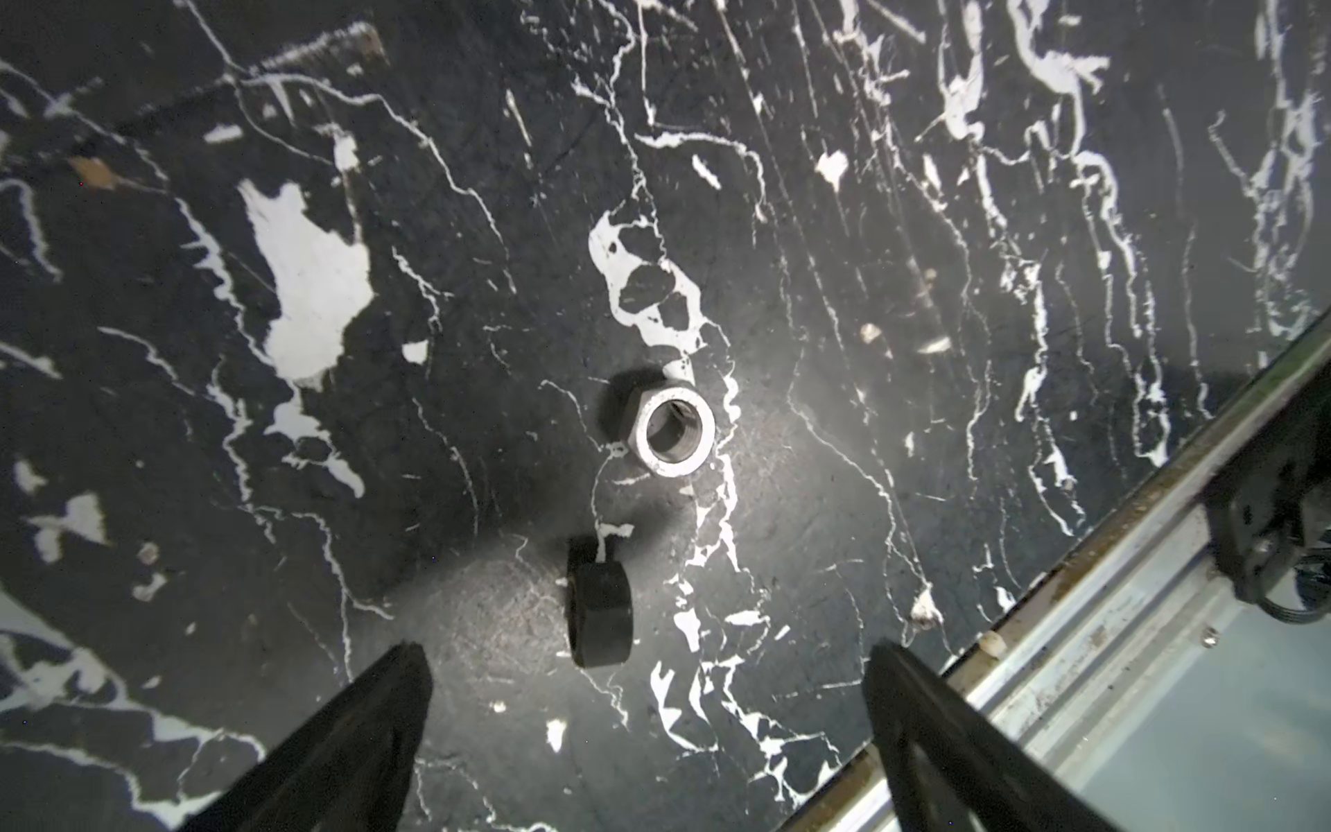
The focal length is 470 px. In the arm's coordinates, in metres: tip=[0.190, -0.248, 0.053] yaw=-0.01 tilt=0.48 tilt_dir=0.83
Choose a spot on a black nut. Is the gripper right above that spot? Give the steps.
Black nut: pixel (597, 619)
Where the gripper would land: (622, 612)
Offset right in the picture: about -0.006 m
Offset up in the picture: about -0.001 m
Picture right, in the arm's axes = (cos(yaw), sin(yaw)) = (cos(-0.01), sin(-0.01)) = (1.000, -0.010)
Picture up, in the arm's axes = (-sin(yaw), cos(yaw)) = (0.010, 1.000)
Move = offset right * picture right + offset up * picture up = -0.006 * (1.000, -0.010) + (-0.001) * (0.010, 1.000) = (-0.006, -0.001) m
Goal = tip + move = (0.190, -0.248) + (-0.006, -0.001) = (0.184, -0.249) m
Distance to move = sqrt((-0.006)^2 + (-0.001)^2) = 0.006 m
Lined up (within 0.02 m)? 0.006 < 0.02, so yes
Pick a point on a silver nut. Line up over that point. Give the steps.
Silver nut: pixel (672, 433)
Where the gripper would land: (622, 612)
Offset right in the picture: about 0.022 m
Offset up in the picture: about 0.038 m
Picture right, in the arm's axes = (cos(yaw), sin(yaw)) = (cos(-0.01), sin(-0.01)) = (1.000, -0.010)
Picture up, in the arm's axes = (-sin(yaw), cos(yaw)) = (0.010, 1.000)
Move = offset right * picture right + offset up * picture up = 0.022 * (1.000, -0.010) + 0.038 * (0.010, 1.000) = (0.022, 0.038) m
Goal = tip + move = (0.190, -0.248) + (0.022, 0.038) = (0.212, -0.210) m
Distance to move = sqrt(0.022^2 + 0.038^2) = 0.044 m
Already lined up (within 0.02 m)? 0.044 >= 0.02, so no
